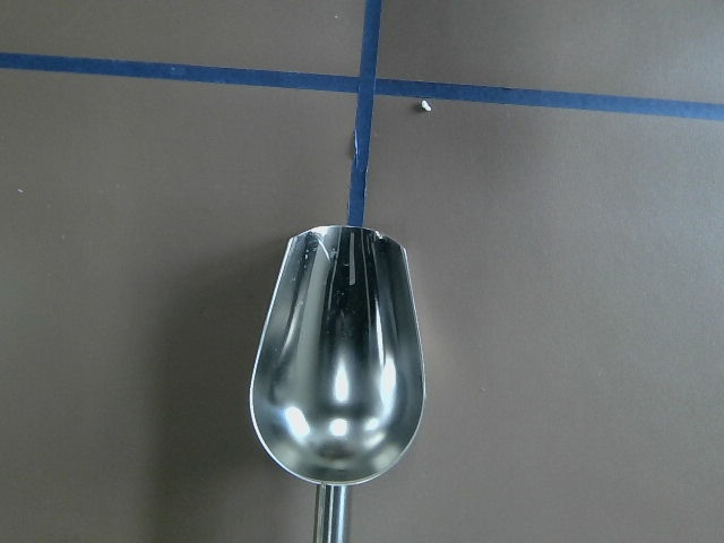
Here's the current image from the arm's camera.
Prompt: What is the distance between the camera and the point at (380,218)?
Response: 13.0 in

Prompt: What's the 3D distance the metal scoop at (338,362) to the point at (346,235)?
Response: 3.1 in

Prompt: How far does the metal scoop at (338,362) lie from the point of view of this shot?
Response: 12.2 in

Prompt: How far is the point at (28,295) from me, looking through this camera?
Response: 13.2 in

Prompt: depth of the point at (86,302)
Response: 13.1 in

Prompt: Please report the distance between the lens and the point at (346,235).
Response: 12.8 in

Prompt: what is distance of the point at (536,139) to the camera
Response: 12.9 in

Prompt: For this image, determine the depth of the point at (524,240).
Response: 13.0 in

